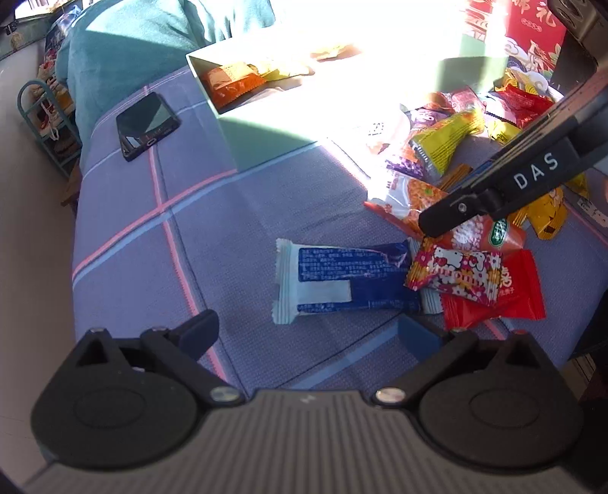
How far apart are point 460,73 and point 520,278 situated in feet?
0.779

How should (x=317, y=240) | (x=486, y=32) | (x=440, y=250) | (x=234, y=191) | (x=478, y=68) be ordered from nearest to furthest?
(x=440, y=250), (x=317, y=240), (x=234, y=191), (x=478, y=68), (x=486, y=32)

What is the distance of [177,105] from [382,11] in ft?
1.234

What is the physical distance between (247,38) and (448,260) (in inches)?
15.28

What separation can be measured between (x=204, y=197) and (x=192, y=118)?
145 mm

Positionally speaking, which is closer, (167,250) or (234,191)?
(167,250)

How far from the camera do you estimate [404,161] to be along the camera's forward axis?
0.208 m

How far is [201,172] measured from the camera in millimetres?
235

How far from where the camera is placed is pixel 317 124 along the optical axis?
225 millimetres

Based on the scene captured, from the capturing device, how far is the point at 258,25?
1.611ft

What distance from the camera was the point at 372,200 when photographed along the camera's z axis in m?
0.191

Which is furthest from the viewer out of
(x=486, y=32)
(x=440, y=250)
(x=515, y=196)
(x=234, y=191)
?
(x=486, y=32)

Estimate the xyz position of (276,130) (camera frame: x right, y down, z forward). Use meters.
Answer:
(-0.024, -0.090, 0.213)

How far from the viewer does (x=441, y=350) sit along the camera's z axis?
0.077 meters

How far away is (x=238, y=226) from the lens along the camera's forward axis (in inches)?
7.86

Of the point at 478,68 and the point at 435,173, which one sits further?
the point at 478,68

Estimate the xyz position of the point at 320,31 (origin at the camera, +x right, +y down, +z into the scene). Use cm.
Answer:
(1.9, -29.9, 31.6)

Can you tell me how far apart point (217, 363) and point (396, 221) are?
0.146 metres

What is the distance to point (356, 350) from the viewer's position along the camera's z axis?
148 mm

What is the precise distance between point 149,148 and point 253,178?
0.158 m

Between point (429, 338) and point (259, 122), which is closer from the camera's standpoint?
point (429, 338)

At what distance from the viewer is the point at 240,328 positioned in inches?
6.35

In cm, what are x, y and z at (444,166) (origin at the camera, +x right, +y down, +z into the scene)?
(11.0, -6.2, 20.4)
